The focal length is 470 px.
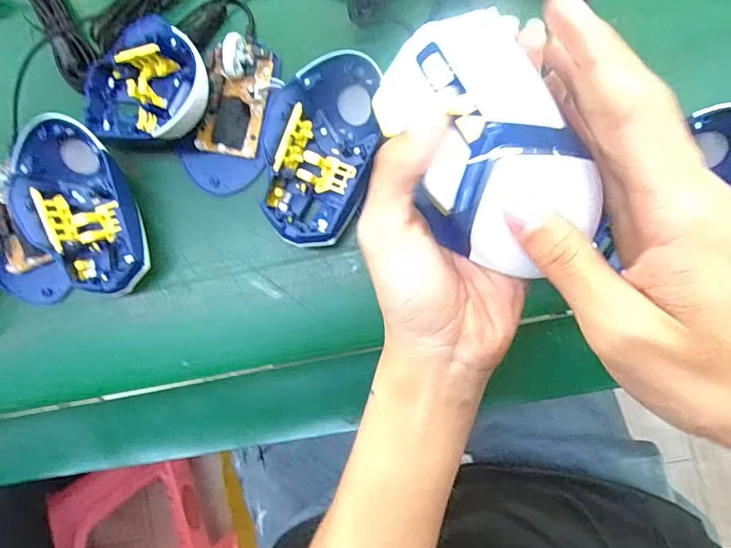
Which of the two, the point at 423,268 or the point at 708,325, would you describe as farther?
the point at 423,268

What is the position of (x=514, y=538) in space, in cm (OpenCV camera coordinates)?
(9.8, 17.6, 32.1)

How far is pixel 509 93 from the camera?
19.4cm

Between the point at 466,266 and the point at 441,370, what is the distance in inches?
2.03

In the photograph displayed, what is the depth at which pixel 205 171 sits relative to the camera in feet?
1.094

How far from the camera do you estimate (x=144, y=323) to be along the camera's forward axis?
13.05 inches

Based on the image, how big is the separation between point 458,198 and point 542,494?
0.254 meters

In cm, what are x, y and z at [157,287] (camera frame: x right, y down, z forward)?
(-15.1, 1.0, 33.2)

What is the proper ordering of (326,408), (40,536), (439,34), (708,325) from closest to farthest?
(708,325), (439,34), (326,408), (40,536)

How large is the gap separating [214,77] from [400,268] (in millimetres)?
216

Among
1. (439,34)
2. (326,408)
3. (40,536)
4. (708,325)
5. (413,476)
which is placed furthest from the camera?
(40,536)

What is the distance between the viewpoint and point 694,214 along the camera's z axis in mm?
158

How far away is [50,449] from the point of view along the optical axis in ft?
1.104

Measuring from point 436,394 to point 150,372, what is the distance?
0.737ft

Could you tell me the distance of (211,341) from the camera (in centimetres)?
33.4

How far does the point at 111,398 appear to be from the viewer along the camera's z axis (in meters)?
0.326

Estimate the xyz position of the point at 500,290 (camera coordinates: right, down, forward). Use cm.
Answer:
(6.3, 0.8, 22.8)

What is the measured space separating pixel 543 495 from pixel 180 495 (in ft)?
2.547

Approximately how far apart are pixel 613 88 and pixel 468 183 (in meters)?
0.058

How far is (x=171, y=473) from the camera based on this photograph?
0.886 meters

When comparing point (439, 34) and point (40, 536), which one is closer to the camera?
point (439, 34)

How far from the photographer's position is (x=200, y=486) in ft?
3.282

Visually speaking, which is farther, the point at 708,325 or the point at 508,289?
the point at 508,289
